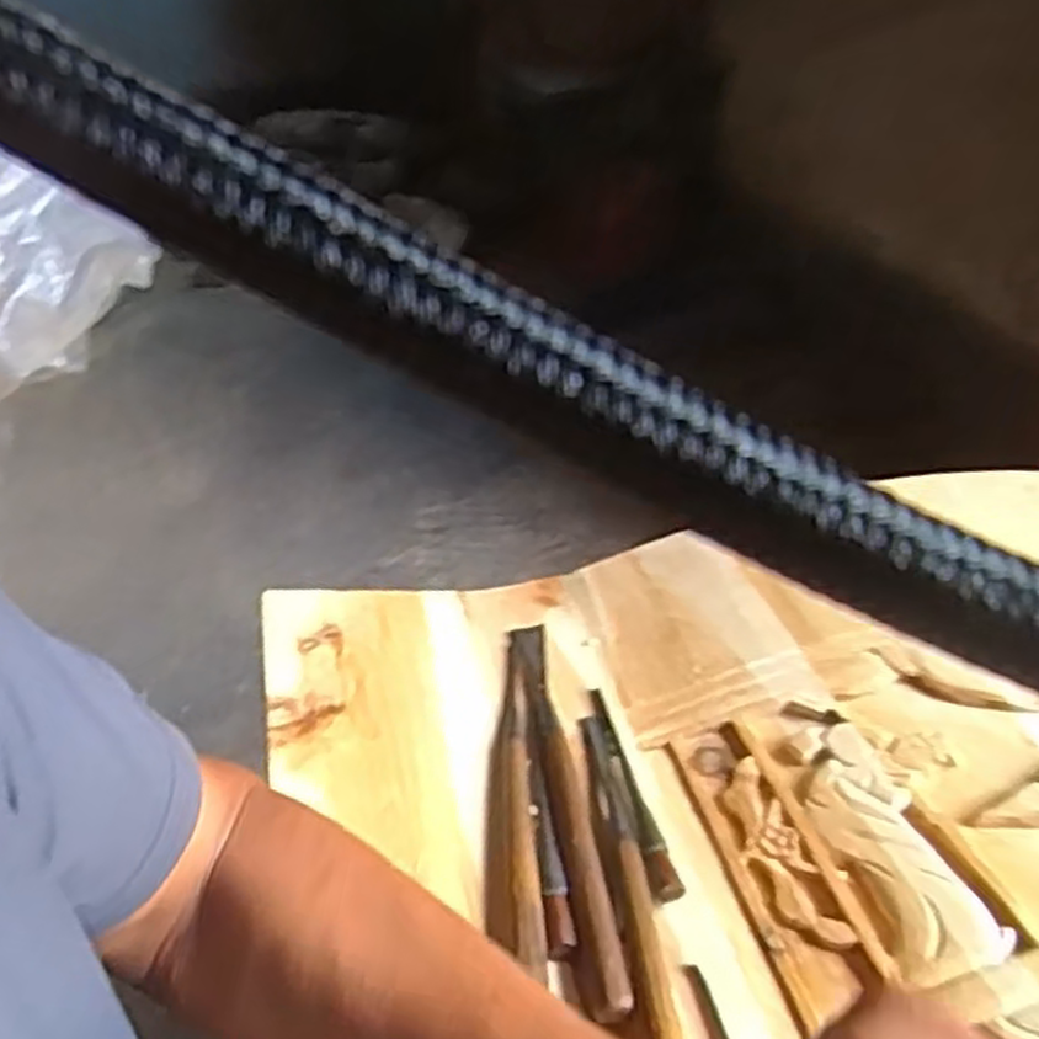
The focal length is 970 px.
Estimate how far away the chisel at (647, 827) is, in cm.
51.4
